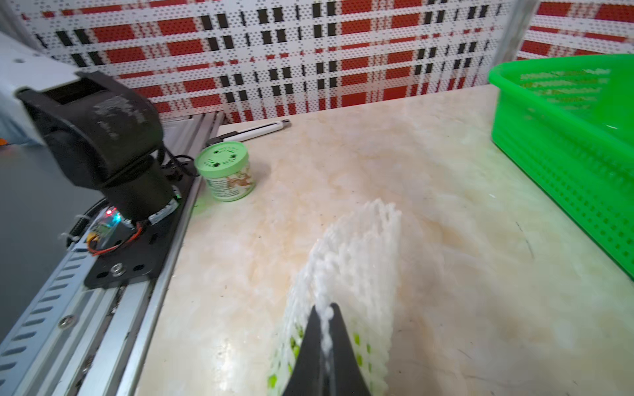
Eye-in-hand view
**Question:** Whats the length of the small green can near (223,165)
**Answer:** 82 mm.

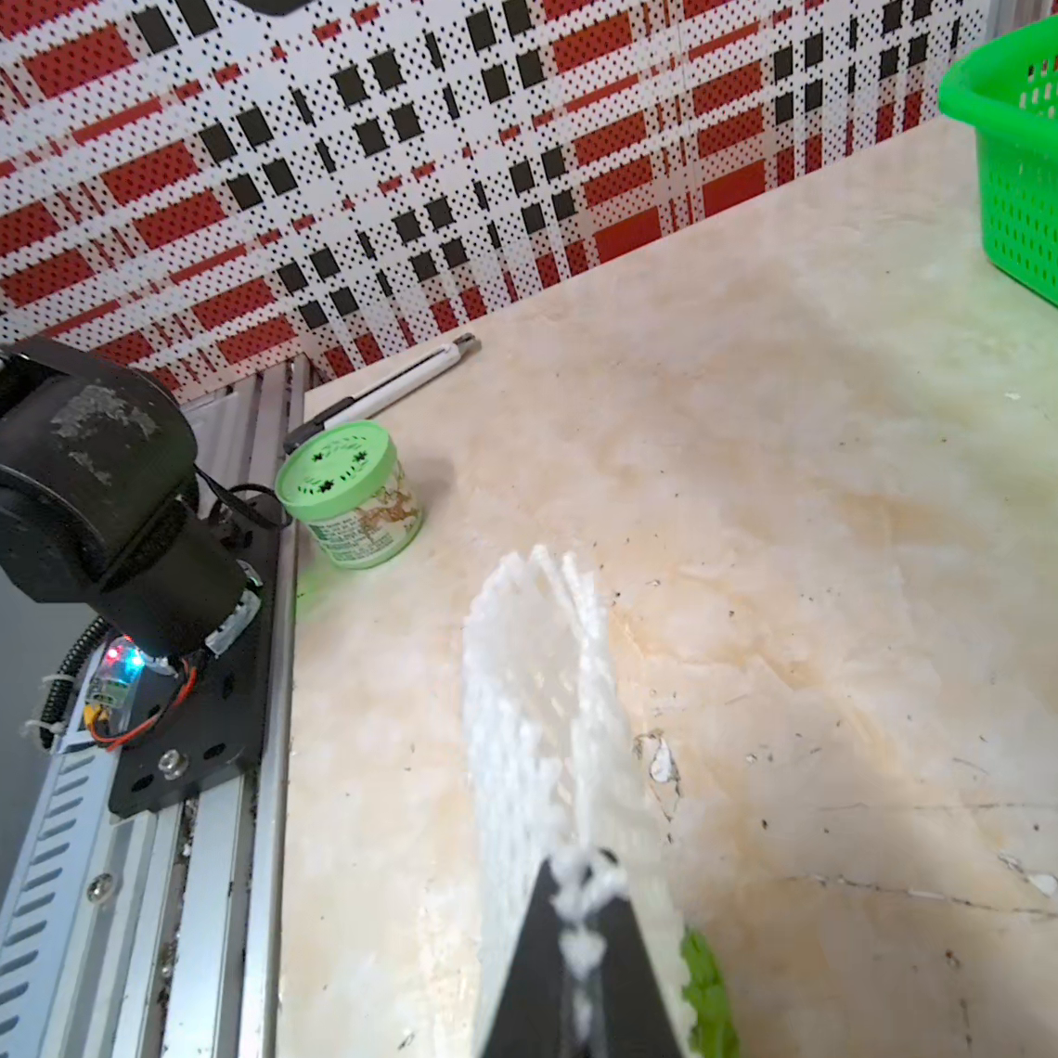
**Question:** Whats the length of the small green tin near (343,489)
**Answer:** 81 mm.

